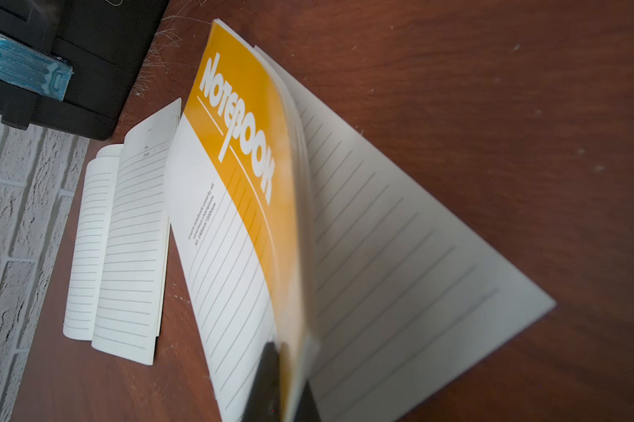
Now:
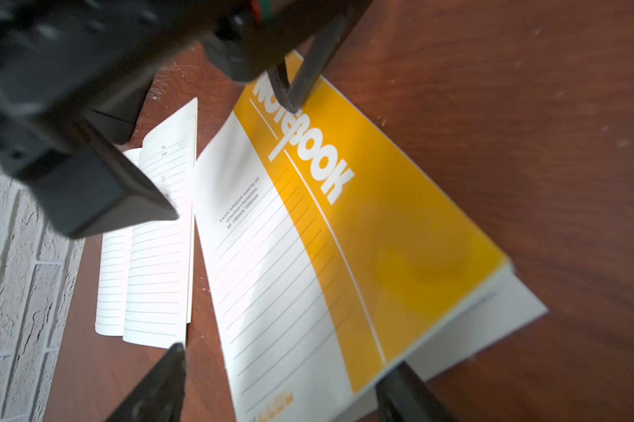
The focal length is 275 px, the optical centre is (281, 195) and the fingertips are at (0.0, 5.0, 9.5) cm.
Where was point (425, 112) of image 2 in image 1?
[402, 124]
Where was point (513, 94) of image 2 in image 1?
[490, 110]
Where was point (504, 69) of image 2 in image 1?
[482, 83]
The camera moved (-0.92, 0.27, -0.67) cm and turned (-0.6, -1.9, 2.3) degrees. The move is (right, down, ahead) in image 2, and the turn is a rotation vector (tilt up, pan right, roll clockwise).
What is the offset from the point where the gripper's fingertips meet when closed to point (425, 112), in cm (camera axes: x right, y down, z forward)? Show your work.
Same point in image 1: (402, 124)
Lens distortion: small
With the camera's turn undone = (402, 124) rotated by (0.6, 1.9, -2.3) degrees = (410, 115)
Disparity in x = 410 - 425 = -15 px
Pixels from centre = 410 - 281 = 129 px
Depth = (focal length * move right - pixels from centre * move ahead) / disparity = (275 * (-0.92) - 129 * (-0.67)) / (-15) = (-253 - (-86.43)) / (-15) = -166.57 / (-15) = 11.1 cm
Right of the camera ~ 5.8 cm
Down from the camera ~ -3.2 cm
Offset = (right, down, depth) - fingertips = (5.8, -3.2, 11.1) - (0.0, 5.0, 9.5) = (5.8, -8.2, 1.6) cm
If I closed now, would that point be between the fingertips? no
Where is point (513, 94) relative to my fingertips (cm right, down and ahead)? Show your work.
Same point in image 1: (490, 110)
Lens distortion: small
With the camera's turn undone = (490, 110) rotated by (0.6, 1.9, -2.3) degrees = (502, 96)
Disparity in x = 502 - 513 = -11 px
Pixels from centre = 502 - 281 = 221 px
Depth = (focal length * move right - pixels from centre * move ahead) / disparity = (275 * (-0.92) - 221 * (-0.67)) / (-11) = (-253 - (-148.07)) / (-11) = -104.93 / (-11) = 9.5 cm
Right of the camera ~ 8.1 cm
Down from the camera ~ -3.3 cm
Offset = (right, down, depth) - fingertips = (8.1, -3.3, 9.5) - (0.0, 5.0, 9.5) = (8.1, -8.3, 0.0) cm
If I closed now, would that point be between the fingertips? no
